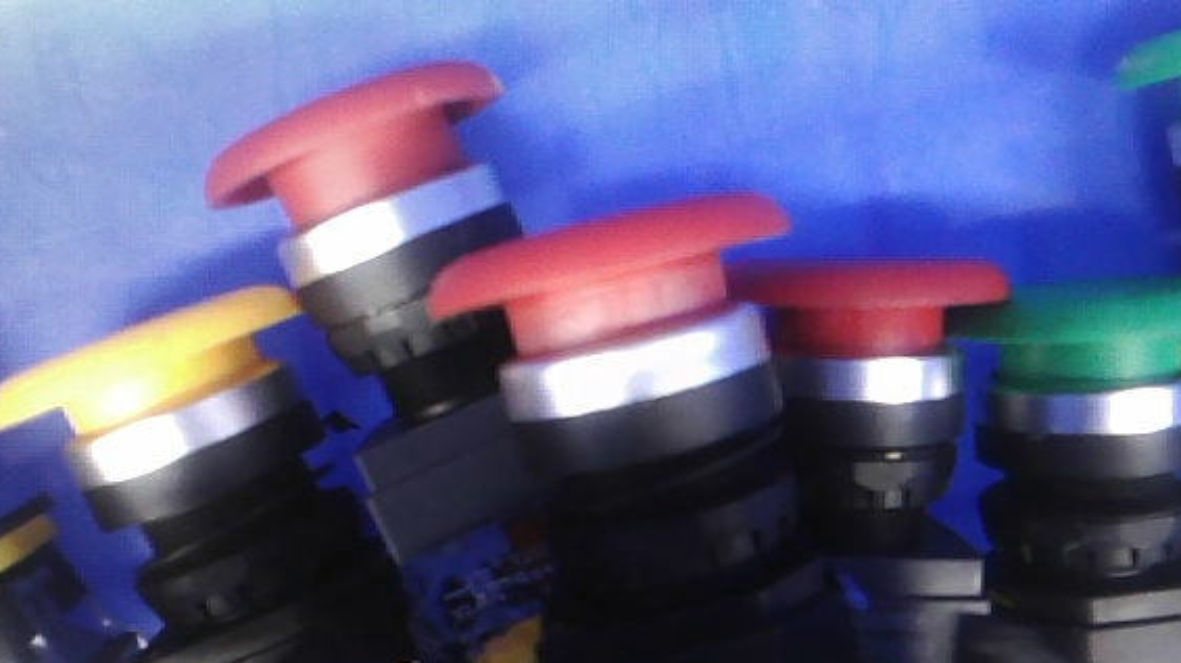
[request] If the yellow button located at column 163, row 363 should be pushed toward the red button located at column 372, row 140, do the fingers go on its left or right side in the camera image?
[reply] left
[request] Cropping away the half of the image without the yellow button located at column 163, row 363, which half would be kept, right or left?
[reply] left
